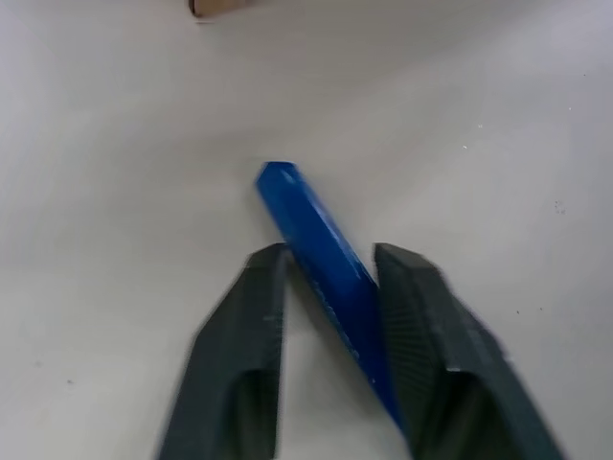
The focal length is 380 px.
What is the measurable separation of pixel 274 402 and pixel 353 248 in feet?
0.154

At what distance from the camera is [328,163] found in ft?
0.357

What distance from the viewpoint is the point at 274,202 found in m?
0.101

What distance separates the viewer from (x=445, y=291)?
0.234 feet

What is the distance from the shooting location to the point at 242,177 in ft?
0.350

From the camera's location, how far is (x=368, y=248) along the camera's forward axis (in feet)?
0.335

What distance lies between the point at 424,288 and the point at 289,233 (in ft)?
0.129

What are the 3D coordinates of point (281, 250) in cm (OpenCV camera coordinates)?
(-0.6, 0.4, 8.9)

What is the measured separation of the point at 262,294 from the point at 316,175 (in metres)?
0.047

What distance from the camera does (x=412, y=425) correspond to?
70 millimetres

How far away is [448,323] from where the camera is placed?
0.213ft

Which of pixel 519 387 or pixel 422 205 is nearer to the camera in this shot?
pixel 519 387

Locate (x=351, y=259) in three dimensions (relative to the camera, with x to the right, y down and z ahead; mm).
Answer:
(11, 7, 93)

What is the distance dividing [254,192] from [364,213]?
0.031m

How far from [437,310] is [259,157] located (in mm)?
66

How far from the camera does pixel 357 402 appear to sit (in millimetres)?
89

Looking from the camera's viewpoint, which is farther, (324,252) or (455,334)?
(324,252)

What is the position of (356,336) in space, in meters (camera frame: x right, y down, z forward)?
(0.012, 0.025, 0.089)

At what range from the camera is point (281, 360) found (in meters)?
0.070

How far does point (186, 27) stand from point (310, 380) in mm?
112
